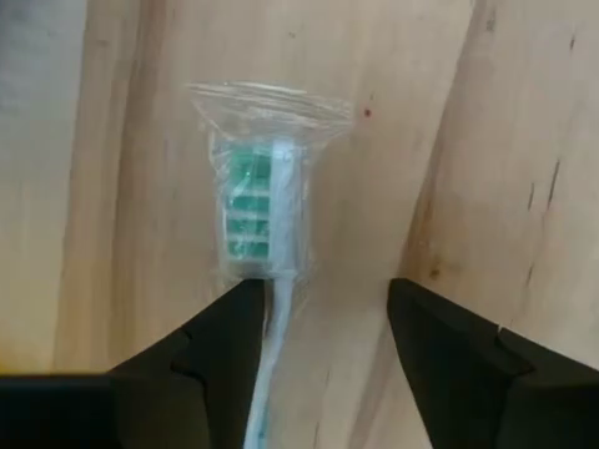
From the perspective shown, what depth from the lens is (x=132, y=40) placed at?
0.307 ft

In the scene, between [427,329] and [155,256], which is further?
[155,256]

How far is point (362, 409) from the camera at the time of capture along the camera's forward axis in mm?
111

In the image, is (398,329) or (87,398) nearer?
(87,398)

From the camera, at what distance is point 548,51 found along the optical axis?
0.089 m

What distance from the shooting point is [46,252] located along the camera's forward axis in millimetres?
106

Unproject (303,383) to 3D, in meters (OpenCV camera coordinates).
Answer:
(0.001, 0.044, 0.110)

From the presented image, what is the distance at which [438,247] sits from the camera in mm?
100

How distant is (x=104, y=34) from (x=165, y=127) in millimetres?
25

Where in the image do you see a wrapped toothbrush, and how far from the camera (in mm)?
[258,218], 100 mm

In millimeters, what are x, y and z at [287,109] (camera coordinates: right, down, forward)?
(-3, -27, 95)

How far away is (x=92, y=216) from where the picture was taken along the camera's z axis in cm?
10.3

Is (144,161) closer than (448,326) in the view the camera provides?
No

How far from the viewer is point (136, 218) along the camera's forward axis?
10.3 centimetres

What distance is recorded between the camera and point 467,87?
91 mm

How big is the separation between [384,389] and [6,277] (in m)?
0.108

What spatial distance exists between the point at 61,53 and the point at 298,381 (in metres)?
0.102

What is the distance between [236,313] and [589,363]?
9.2cm
